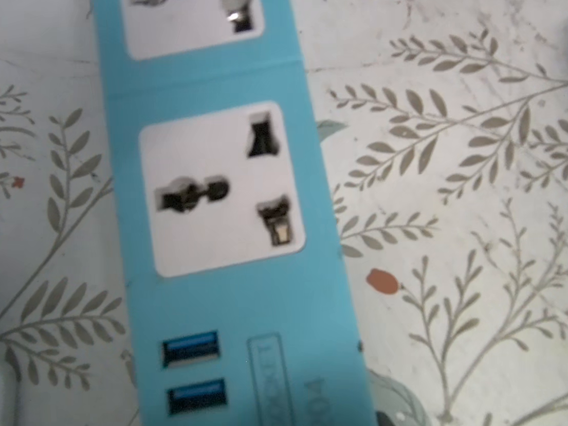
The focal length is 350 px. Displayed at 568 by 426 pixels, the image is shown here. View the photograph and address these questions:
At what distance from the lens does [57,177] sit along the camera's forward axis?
0.363 ft

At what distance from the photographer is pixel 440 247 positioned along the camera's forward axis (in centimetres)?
10.7

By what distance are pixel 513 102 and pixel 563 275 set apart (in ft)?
0.173

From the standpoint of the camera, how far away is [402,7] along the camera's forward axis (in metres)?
0.123

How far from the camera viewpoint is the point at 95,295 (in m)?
0.104

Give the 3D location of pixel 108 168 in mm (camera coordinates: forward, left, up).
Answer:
(111, 57, 13)

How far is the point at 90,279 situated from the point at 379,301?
0.089 m

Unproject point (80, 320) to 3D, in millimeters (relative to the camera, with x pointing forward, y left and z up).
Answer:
(102, 62, -31)

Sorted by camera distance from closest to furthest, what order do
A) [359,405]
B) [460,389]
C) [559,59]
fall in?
[359,405] < [460,389] < [559,59]

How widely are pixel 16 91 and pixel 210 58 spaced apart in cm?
8.3

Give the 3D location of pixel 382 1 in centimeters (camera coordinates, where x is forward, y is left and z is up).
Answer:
(12.3, -3.3, 6.6)

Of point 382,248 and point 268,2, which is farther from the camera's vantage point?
point 382,248

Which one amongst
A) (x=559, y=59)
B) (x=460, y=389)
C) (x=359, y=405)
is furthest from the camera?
(x=559, y=59)

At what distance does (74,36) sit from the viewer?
12.0cm

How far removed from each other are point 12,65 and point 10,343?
0.284 feet

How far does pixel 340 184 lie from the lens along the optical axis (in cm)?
11.1

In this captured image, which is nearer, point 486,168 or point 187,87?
point 187,87

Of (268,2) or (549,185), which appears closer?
(268,2)

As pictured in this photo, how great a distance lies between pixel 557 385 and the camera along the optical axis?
3.93 inches

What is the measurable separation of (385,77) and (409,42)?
0.015 meters

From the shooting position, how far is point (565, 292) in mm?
105

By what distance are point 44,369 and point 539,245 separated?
15.4cm

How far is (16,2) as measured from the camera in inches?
4.83
